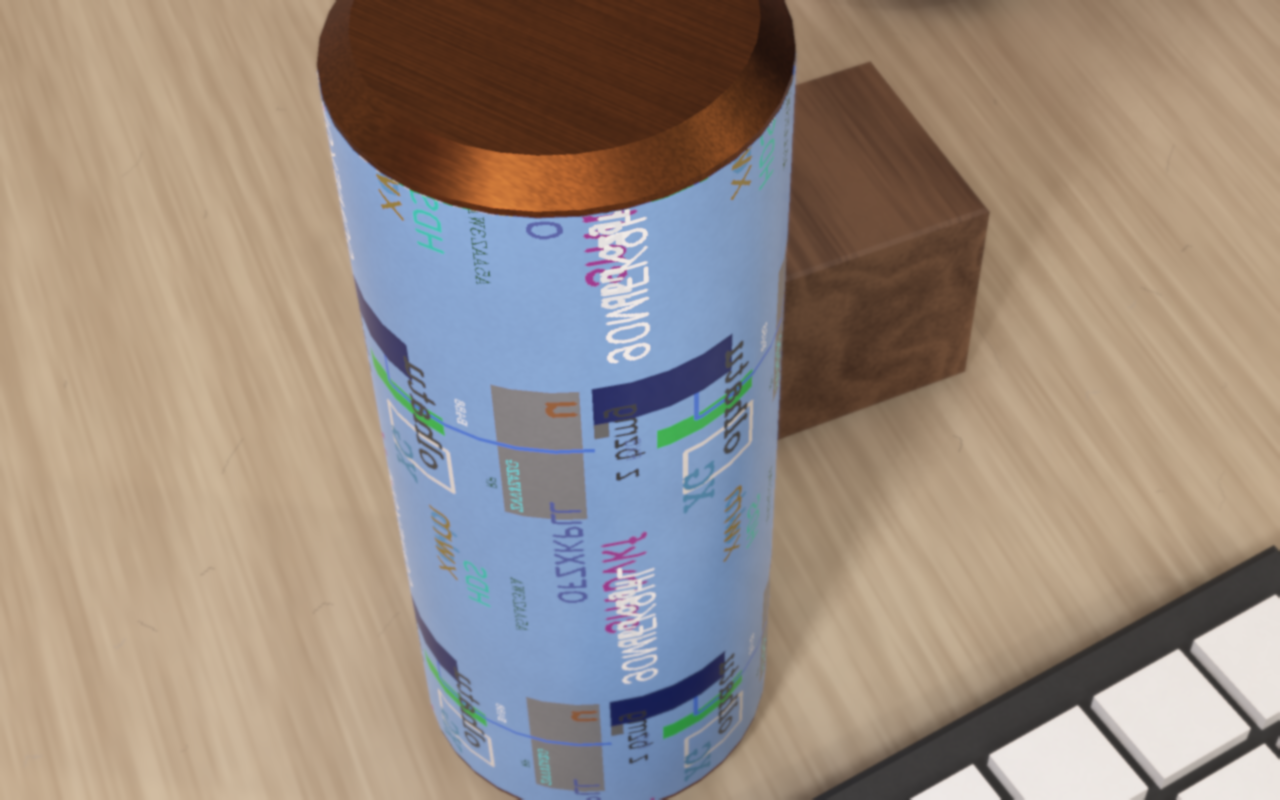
I want the depth gap: how far behind the can @ [575, 363] is point [1072, 614]? 10.4 centimetres
need distance point [1072, 614] to point [115, 467] 16.4 centimetres
So how far away from us is point [454, 596] in this picture? 27.5 centimetres
At what distance from the camera does point [115, 467] appear? 35.8 centimetres
Is it point [646, 692] or point [800, 195] that's farther from the camera? point [800, 195]
